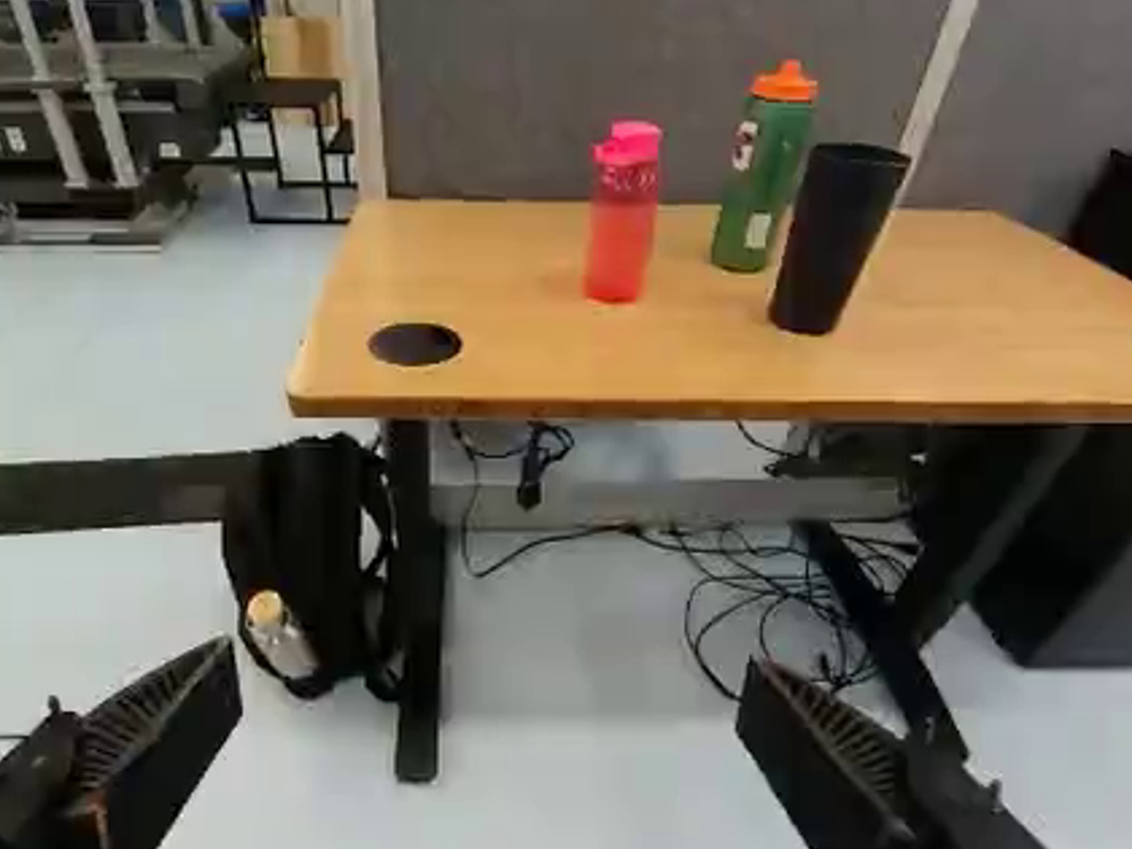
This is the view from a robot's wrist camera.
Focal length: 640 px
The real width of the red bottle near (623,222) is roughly 3 in.
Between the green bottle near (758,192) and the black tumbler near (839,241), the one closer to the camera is the black tumbler.
